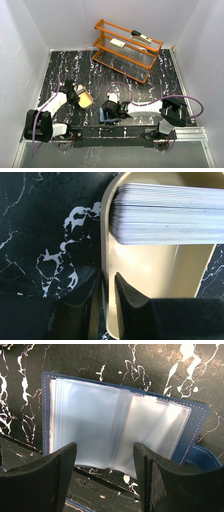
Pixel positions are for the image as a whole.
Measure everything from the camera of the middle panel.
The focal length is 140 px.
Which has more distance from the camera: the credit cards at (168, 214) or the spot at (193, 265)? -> The spot at (193, 265)
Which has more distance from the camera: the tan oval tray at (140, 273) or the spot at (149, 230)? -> The tan oval tray at (140, 273)
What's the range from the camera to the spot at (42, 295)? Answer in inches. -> Approx. 6.7 in
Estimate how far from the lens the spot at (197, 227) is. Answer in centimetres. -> Approx. 10.5 cm
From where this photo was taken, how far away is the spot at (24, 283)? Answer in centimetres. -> Approx. 15.8 cm
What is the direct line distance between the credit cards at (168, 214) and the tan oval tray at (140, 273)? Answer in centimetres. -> Approx. 9.2 cm
